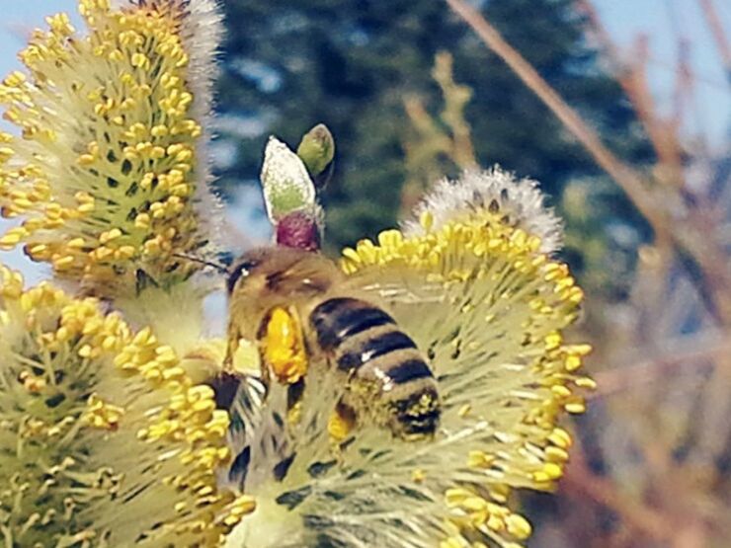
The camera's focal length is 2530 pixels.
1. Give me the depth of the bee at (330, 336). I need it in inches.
4.9
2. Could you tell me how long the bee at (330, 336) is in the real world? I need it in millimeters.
12
